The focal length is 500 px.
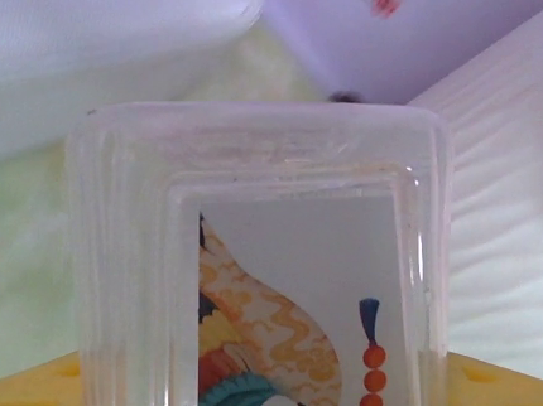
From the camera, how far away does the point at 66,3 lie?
200mm

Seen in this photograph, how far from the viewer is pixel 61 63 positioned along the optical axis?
0.645 feet

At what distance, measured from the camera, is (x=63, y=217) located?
0.262 metres

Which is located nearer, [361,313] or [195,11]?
[361,313]

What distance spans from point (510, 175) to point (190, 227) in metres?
0.157

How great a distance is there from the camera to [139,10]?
0.728 ft

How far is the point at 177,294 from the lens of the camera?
0.076 meters

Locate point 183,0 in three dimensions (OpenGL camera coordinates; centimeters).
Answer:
(-4.3, 10.0, -24.1)

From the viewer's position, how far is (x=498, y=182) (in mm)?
197

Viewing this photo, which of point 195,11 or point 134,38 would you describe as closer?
point 134,38

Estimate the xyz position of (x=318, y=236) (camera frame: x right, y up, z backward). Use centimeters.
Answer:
(0.7, -0.5, -7.9)

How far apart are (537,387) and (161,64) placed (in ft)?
0.734

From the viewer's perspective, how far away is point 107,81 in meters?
0.236

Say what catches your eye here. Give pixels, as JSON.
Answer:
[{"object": "clear bottle", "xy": [263, 305]}]

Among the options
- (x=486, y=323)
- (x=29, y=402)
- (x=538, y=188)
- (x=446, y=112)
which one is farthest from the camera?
(x=446, y=112)

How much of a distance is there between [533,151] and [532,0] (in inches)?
8.94

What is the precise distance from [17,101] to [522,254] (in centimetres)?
21.3

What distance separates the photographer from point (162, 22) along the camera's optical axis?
0.229 metres
